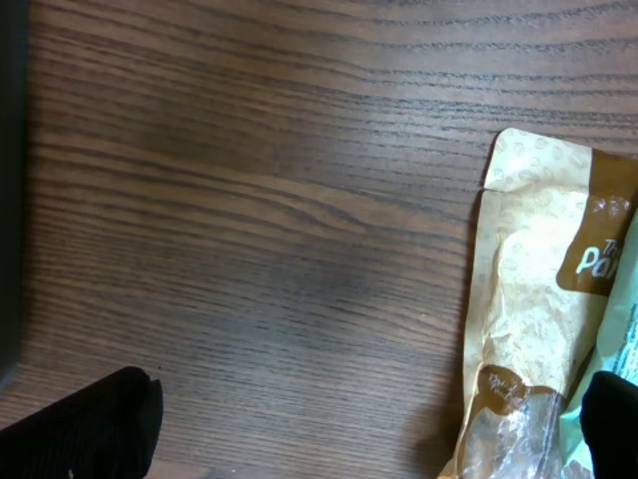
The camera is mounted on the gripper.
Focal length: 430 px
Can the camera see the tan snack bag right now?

yes

